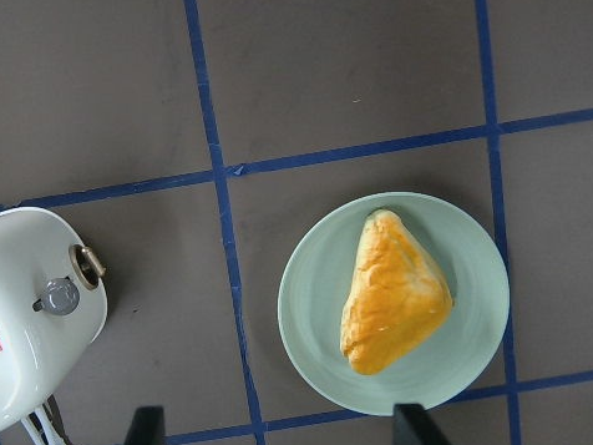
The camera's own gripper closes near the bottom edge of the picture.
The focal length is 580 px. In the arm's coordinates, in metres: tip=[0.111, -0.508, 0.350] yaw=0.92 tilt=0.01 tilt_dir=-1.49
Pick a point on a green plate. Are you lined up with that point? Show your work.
Green plate: at (435, 372)
Spot straight below the gripper: (252, 248)
Offset right in the picture ≈ 0.165 m
Offset up in the picture ≈ -0.117 m
Picture right, in the arm's axes = (cos(yaw), sin(yaw)) = (cos(0.92), sin(0.92)) = (0.606, 0.796)
Picture up, in the arm's axes = (-sin(yaw), cos(yaw)) = (-0.796, 0.606)
Move = offset right × picture right + offset up × picture up = 0.165 × (0.606, 0.796) + (-0.117) × (-0.796, 0.606) = (0.193, 0.060) m
Target = tip + move = (0.111, -0.508) + (0.193, 0.060) = (0.304, -0.448) m
Length of the move = √(0.193² + 0.060²) = 0.202 m
Lined up (within 0.02 m)? 0.202 ≥ 0.02, so no
